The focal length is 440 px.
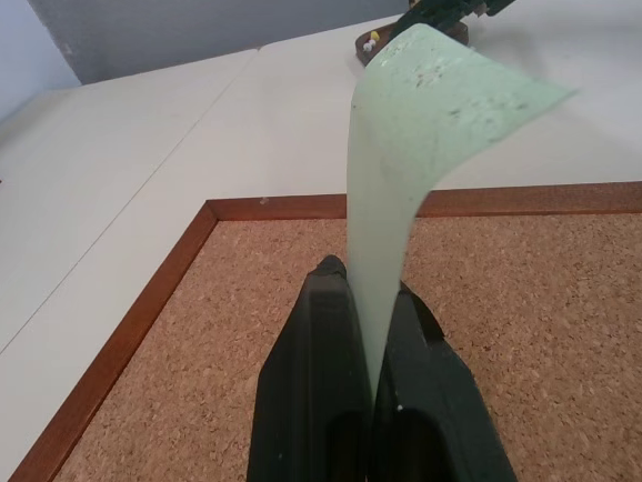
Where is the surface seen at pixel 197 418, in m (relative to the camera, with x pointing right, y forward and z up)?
(-0.045, 0.156, -0.064)

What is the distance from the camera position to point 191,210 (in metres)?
0.286

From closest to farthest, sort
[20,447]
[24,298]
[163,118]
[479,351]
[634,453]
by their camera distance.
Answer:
[634,453]
[479,351]
[20,447]
[24,298]
[163,118]

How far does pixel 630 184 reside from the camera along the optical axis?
17.9cm

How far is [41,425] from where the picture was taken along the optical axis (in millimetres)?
182

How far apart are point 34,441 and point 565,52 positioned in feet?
1.252

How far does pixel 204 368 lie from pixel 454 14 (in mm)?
306

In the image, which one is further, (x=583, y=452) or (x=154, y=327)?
(x=154, y=327)

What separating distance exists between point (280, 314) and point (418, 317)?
0.115m

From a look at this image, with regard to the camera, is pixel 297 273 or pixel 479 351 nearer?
pixel 479 351

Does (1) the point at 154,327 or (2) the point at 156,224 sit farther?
(2) the point at 156,224

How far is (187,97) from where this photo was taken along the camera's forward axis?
1.548ft

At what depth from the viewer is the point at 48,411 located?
0.616ft

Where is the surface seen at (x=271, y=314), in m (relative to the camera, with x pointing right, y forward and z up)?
(-0.021, 0.185, -0.031)

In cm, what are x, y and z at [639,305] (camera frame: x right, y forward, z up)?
(10.4, 14.4, -2.1)

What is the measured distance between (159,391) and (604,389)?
0.153 meters

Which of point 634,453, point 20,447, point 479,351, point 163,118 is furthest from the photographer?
point 163,118

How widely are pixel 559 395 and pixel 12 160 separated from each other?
1.836 feet

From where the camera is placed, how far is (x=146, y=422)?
0.525ft

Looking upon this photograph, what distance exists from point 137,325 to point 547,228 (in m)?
0.183

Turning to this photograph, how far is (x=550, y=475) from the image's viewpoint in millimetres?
115

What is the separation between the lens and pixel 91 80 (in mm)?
769

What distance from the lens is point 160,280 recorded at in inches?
8.67
